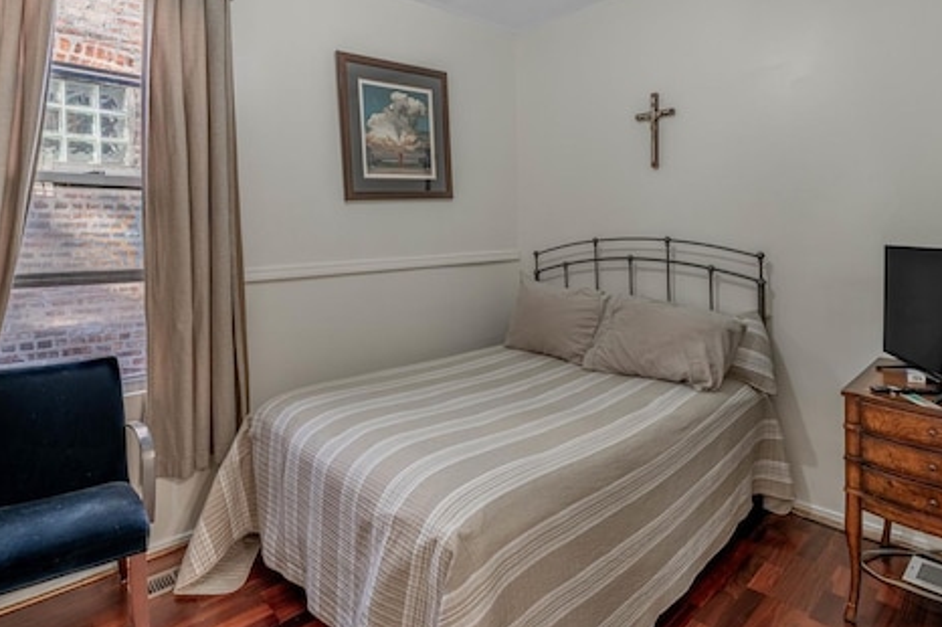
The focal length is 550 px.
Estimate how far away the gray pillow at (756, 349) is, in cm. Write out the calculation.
Opposite edges: (753, 313), (762, 394)
True span ~ 35.6 cm
Apparent span = sqrt((762 - 753)**2 + (394 - 313)**2) = 81 px
Depth = focal length * true span / apparent span = 550 * 35.6 / 81 = 241.7 cm
